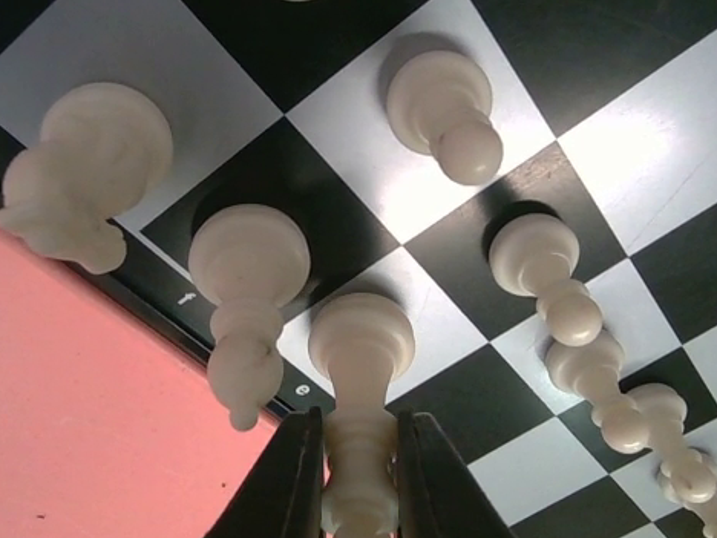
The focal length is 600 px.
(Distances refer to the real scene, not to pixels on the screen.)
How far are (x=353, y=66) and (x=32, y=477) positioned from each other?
0.426ft

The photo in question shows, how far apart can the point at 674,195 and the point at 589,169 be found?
0.019m

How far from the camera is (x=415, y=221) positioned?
0.103m

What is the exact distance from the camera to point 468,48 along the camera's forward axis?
87mm

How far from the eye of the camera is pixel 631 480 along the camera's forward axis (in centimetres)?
15.8

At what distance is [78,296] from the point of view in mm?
119

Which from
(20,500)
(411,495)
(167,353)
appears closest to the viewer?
(411,495)

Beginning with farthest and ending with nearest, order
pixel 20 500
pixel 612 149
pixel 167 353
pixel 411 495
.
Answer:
pixel 20 500
pixel 167 353
pixel 612 149
pixel 411 495

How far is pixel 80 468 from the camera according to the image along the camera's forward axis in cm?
14.9

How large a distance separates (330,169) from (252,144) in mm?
13

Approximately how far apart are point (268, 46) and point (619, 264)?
0.076 m

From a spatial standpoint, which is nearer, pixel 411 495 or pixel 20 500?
pixel 411 495

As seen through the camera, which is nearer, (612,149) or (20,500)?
(612,149)

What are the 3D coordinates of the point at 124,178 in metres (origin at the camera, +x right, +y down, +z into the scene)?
(-0.031, -0.012, 0.078)

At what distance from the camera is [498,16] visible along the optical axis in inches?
3.33

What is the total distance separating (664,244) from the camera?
11.3 cm

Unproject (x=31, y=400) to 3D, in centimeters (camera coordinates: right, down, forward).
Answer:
(-7.3, 2.9, 13.5)

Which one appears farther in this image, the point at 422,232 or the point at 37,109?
the point at 422,232

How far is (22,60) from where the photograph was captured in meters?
0.081

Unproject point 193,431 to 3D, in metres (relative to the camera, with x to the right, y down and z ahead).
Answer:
(-0.040, 0.039, 0.146)

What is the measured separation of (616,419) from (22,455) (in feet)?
0.436

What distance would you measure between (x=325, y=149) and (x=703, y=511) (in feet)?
0.426

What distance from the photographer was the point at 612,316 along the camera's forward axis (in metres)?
0.122
